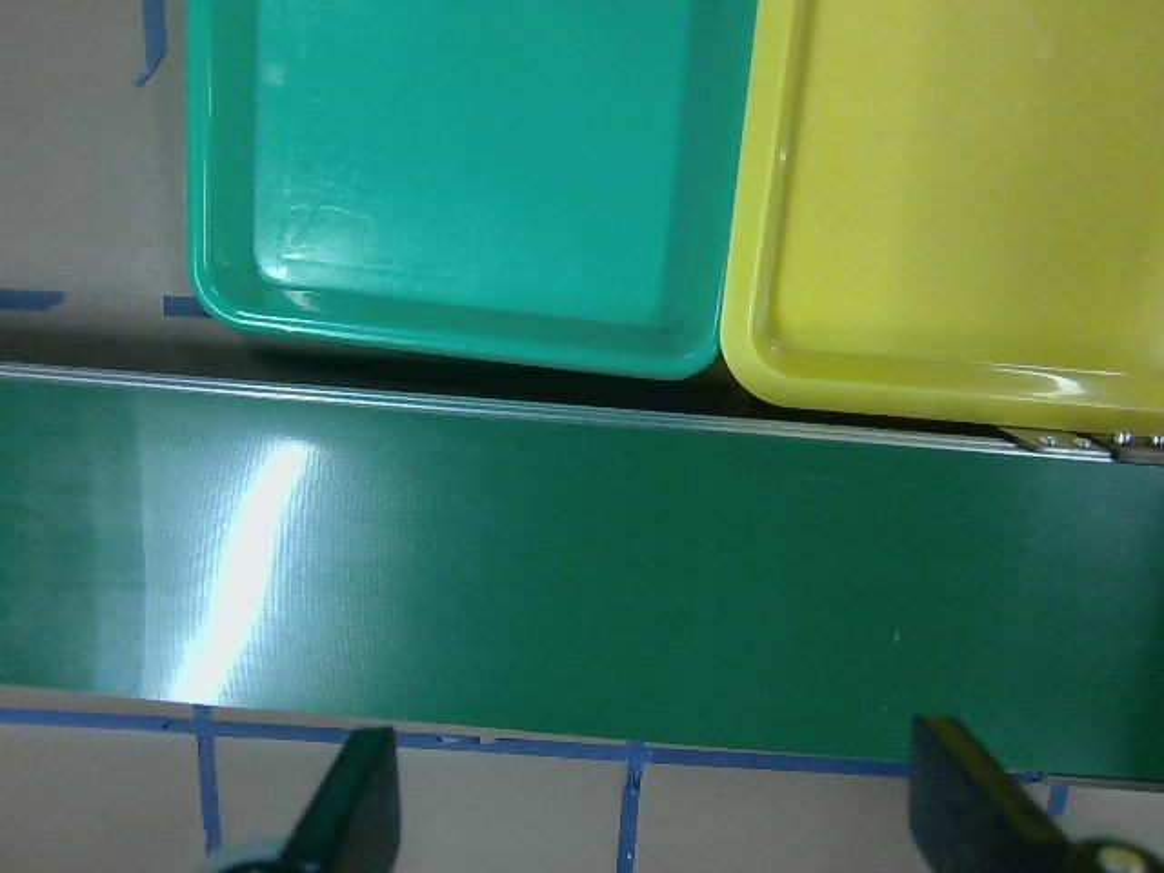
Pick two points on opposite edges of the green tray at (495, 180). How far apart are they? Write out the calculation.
Real size: about 24.4 cm
Edge pixels: (190, 189), (732, 189)
Size in pixels = 732 - 190 = 542 px
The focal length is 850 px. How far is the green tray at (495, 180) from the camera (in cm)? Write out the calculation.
Distance = focal length * real size / size in pixels = 850 * 24.4 / 542 = 38.3 cm
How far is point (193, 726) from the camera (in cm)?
47.9
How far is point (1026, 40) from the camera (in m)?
0.371
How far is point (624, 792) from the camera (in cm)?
48.0
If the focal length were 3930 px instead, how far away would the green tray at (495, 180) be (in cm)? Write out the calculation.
Distance = focal length * real size / size in pixels = 3930 * 24.4 / 542 = 176.9 cm
